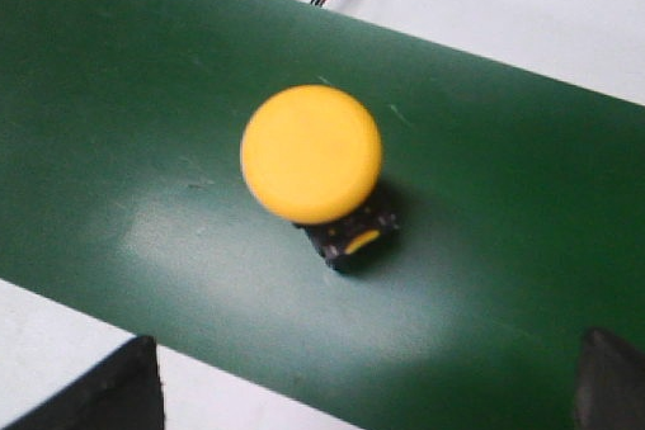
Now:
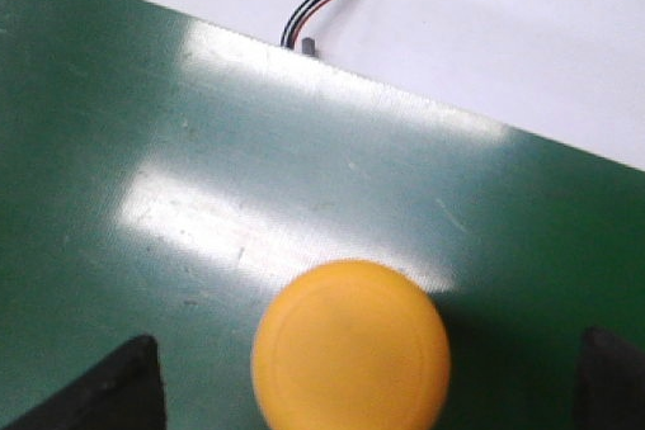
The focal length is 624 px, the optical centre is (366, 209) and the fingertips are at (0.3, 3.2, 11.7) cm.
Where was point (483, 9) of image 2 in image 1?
out of view
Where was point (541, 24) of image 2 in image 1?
[522, 5]
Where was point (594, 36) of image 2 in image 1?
[567, 13]
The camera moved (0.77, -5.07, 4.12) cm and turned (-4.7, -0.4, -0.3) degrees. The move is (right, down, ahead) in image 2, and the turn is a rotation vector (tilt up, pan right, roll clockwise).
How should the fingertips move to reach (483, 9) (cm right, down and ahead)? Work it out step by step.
Match in image 1: out of view, so can't triangulate
Estimated depth: about 27.9 cm
Right of the camera = (x - centre x) * depth / focal length = (483 - 366) * 27.9 / 624 = 5.2 cm
Down from the camera = (y - centre y) * depth / focal length = (9 - 209) * 27.9 / 624 = -8.9 cm
From the fingertips = (right, down, depth) - fingertips = (5.2, -8.9, 27.9) - (0.3, 3.2, 11.7) = (4.9, -12.1, 16.2) cm
Would closing now pinch that exact spot? no
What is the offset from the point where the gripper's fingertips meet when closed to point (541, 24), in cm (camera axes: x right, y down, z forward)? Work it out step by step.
Match in image 1: (522, 5)
Lens distortion: small
Corrected for the turn = (522, 5) rotated by (4.7, 0.4, 0.3) degrees = (533, -53)
Disparity in y = -53 - 24 = -77 px
Pixels from centre = -53 - 209 = -262 px
Depth = (focal length * move down - pixels from centre * move ahead) / disparity = (624 * (-5.07) - (-262) * 4.12) / (-77) = (-3163.68 - (-1079.44)) / (-77) = -2084.24 / (-77) = 27.1 cm
Right of the camera = (x - centre x) * depth / focal length = (541 - 366) * 27.1 / 624 = 7.6 cm
Down from the camera = (y - centre y) * depth / focal length = (24 - 209) * 27.1 / 624 = -8.0 cm
From the fingertips = (right, down, depth) - fingertips = (7.6, -8.0, 27.1) - (0.3, 3.2, 11.7) = (7.3, -11.2, 15.4) cm
Would closing now pinch that exact spot? no
